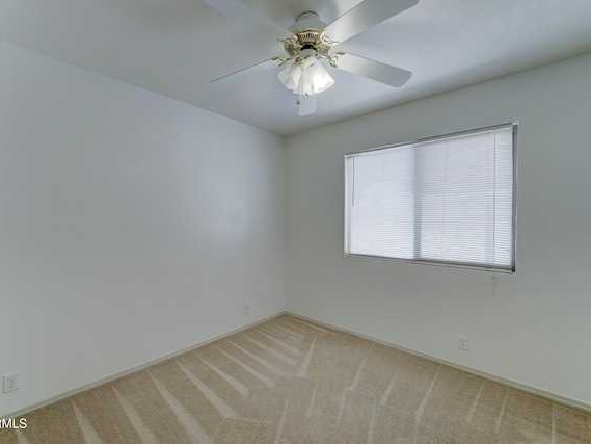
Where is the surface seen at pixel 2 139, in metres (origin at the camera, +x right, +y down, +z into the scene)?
(-1.94, -0.54, 1.71)

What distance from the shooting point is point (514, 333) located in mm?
2249

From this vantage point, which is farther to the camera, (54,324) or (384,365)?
(384,365)

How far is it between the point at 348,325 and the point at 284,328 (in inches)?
30.6

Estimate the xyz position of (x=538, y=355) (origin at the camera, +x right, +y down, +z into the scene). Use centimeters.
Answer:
(186, 102, 216)

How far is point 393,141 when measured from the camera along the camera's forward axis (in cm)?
287

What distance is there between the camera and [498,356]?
2.31 m

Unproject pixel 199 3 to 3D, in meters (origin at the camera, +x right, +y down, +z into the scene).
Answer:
(-0.51, -1.15, 1.41)

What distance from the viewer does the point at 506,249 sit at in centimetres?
230

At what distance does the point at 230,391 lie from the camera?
6.84 ft

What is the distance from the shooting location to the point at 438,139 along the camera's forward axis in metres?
2.61

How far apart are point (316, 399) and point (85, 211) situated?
7.52ft

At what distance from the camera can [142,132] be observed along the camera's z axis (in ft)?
7.85

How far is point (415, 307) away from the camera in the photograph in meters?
2.72

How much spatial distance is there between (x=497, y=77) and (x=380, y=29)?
1.29 m

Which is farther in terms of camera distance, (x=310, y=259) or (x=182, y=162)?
(x=310, y=259)

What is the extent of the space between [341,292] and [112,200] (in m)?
2.56

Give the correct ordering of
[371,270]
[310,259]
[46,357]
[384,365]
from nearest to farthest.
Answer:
1. [46,357]
2. [384,365]
3. [371,270]
4. [310,259]

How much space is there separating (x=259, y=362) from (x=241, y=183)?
6.44 feet

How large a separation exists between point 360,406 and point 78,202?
8.58 feet

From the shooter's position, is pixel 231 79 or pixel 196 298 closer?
pixel 231 79

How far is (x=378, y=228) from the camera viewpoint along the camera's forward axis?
3026mm

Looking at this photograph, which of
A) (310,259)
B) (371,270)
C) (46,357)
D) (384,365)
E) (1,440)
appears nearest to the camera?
(1,440)
